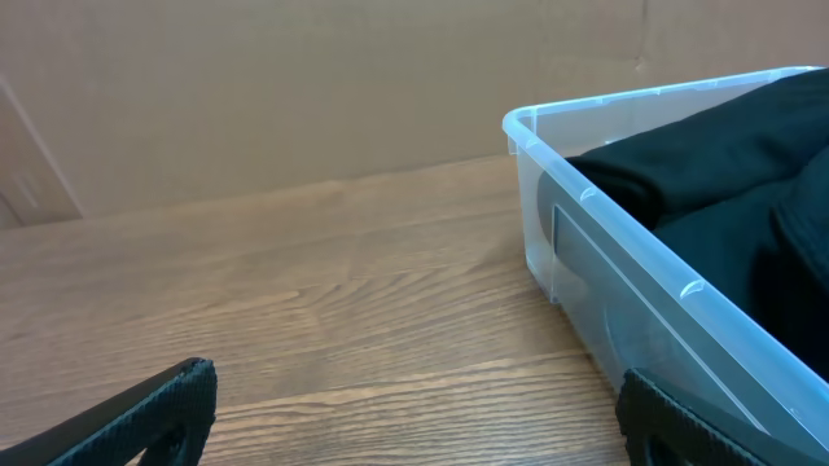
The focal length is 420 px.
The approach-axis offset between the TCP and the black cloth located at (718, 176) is 14.7 cm.
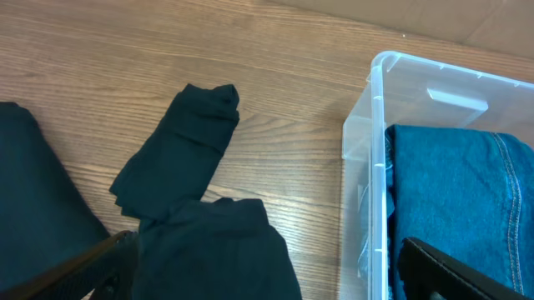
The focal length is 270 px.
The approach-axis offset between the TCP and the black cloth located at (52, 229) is 14.2 cm.
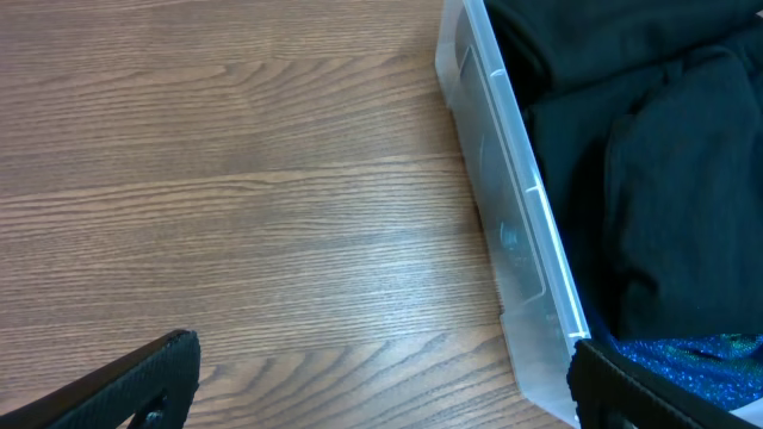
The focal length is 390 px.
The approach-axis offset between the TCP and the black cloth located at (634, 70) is 21.0 cm.
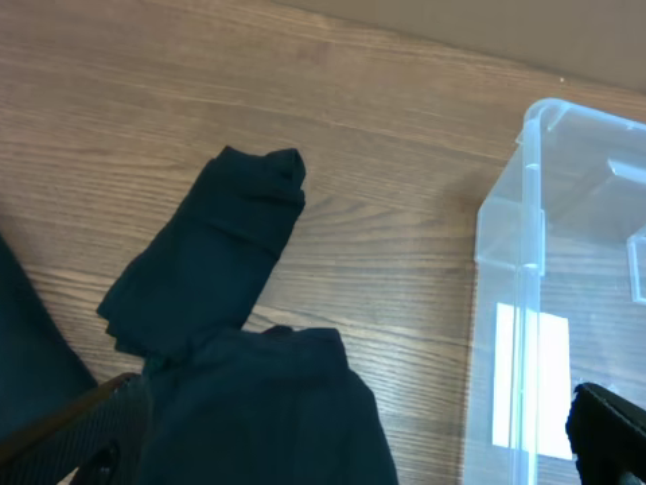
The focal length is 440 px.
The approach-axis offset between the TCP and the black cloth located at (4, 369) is 14.6 cm.
